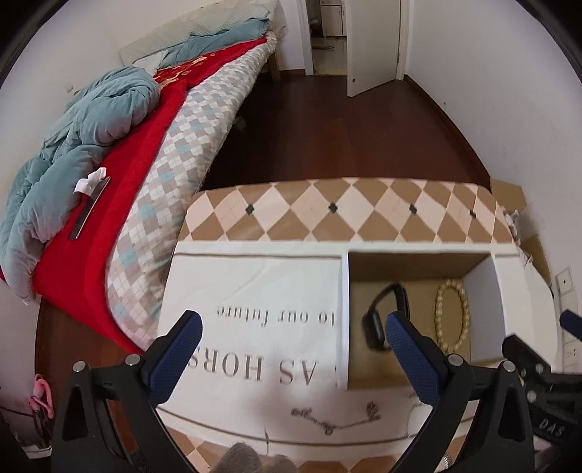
I want to know how far point (219, 332) is from point (151, 333).
[A] 15 centimetres
[B] 7 centimetres
[C] 10 centimetres

A

I want to know how far point (230, 106) is from point (428, 112).
[A] 145 centimetres
[B] 46 centimetres
[C] 82 centimetres
[D] 26 centimetres

A

I want to know how far point (261, 305) is from point (121, 152).
[A] 54 centimetres
[B] 90 centimetres
[C] 150 centimetres

A

What's the range from the camera to point (261, 305)?
[A] 26 centimetres
[B] 13 centimetres
[C] 6 centimetres

A

Is it the case that point (178, 147) lies farther from the camera than point (151, 333)?
[A] Yes
[B] No

A

Estimate the camera's range to point (428, 112).
[A] 120 centimetres
[B] 56 centimetres

A

Is the distance from the camera to point (230, 106) smaller than the distance from the camera to point (121, 152)?
[A] Yes
[B] No

B

What distance is point (219, 332) from the camera at?
[A] 25 centimetres
[B] 35 centimetres
[C] 17 centimetres

A

